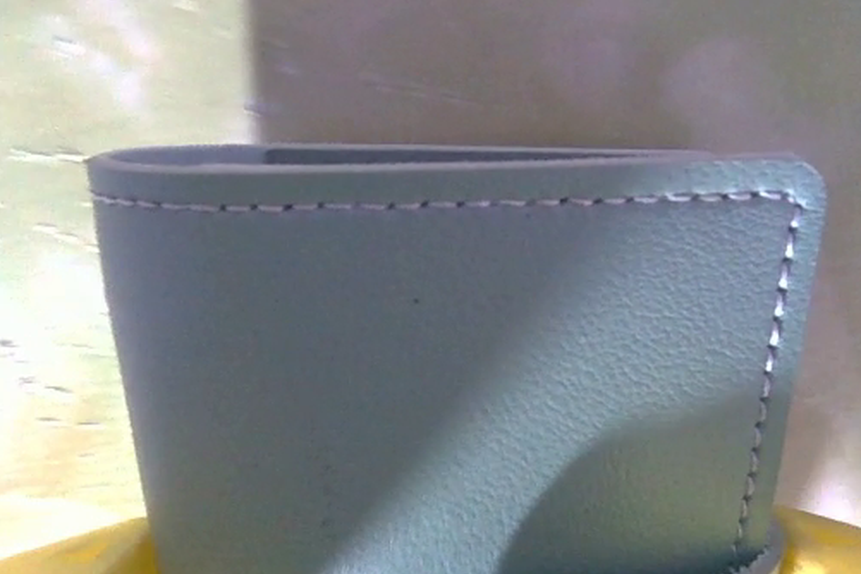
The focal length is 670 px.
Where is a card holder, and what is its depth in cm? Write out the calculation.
Location: (454, 404)
Opposite edges: (131, 420), (786, 420)
Span in the image = 786 - 131 = 655 px
Actual span: about 6.6 cm
Distance from the camera = focal length * actual span / span in the image = 670 * 6.6 / 655 = 6.8 cm
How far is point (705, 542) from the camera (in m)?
0.068
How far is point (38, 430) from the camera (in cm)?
10.3
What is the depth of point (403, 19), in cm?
8.2
